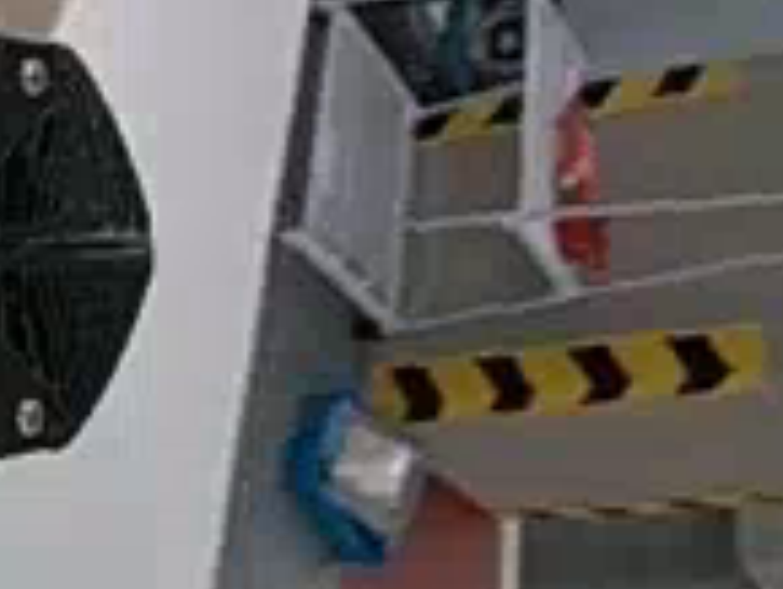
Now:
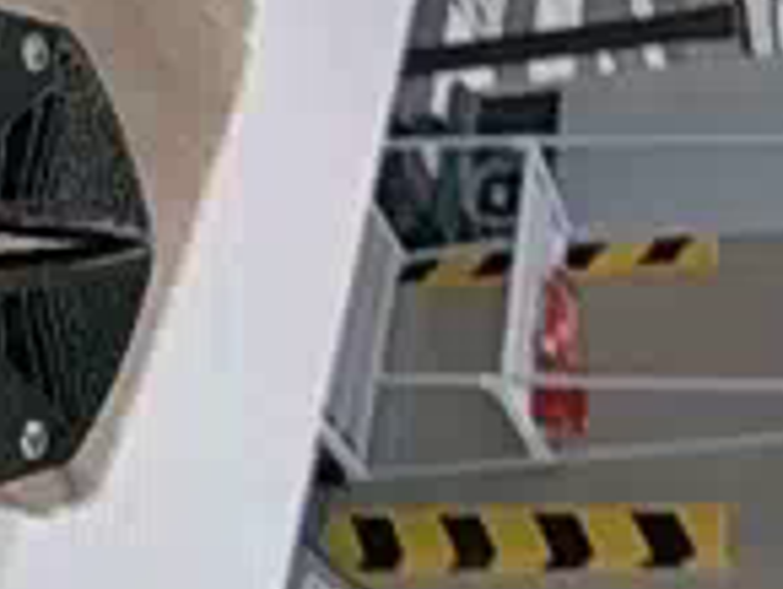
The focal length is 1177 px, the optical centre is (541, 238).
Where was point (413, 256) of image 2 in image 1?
[427, 110]
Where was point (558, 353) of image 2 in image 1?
[578, 189]
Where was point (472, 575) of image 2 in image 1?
[513, 415]
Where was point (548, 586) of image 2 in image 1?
[589, 418]
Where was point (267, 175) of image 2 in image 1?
out of view
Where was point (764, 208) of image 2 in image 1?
[776, 25]
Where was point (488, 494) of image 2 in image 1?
[521, 333]
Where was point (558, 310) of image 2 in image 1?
[576, 147]
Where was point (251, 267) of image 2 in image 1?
[183, 11]
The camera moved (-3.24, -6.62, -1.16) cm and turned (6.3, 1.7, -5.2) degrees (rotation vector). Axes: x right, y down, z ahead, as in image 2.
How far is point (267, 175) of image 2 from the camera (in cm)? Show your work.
In image 1: out of view, so can't triangulate
Depth ≈ 51.9 cm
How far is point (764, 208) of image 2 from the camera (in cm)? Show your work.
In image 1: (776, 25)
Lens distortion: small
Without the rotation = (776, 25) rotated by (-6.3, -1.7, 5.2) degrees = (749, 177)
Shift in y = 177 − 208 = -31 px
Pixels from centre = 177 − 238 = -61 px
Depth = (focal length × move down − pixels from centre × move ahead) ÷ shift = (1177 × (-6.62) − (-61) × (-1.16)) ÷ (-31) = (-7791.74 − 70.76) ÷ (-31) = -7862.5 ÷ (-31) = 253.6 cm
